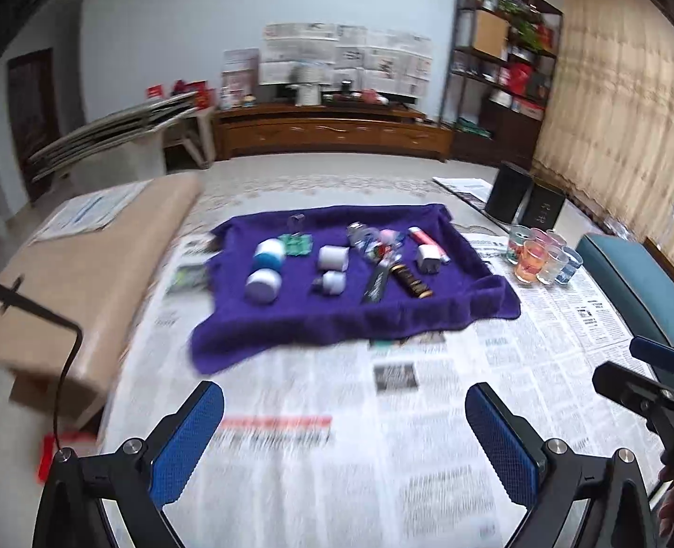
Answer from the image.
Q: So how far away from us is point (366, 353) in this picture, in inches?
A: 10.8in
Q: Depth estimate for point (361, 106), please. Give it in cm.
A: 182.5cm
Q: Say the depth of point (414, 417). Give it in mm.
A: 225mm
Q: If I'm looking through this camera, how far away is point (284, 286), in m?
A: 0.335m
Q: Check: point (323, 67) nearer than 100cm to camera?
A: no
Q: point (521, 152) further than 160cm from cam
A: yes
